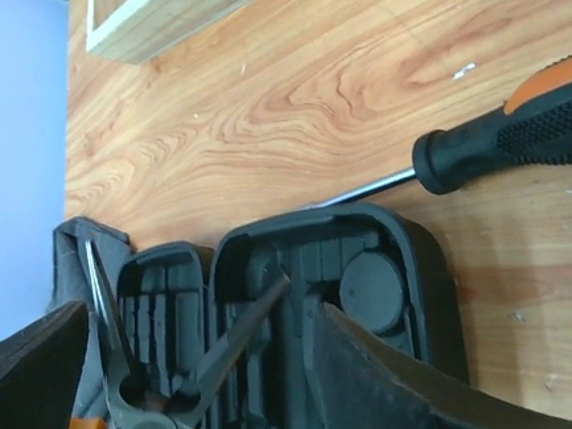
If the pliers @ (152, 424) tows the screwdriver @ (542, 127) behind it, which way is the pair heading in the image, left or right? Answer: left
To pass between the screwdriver @ (542, 127) and the pliers @ (152, 424) without going around either, which side of the screwdriver @ (542, 127) should the fingers skim past, right or left? Answer: left
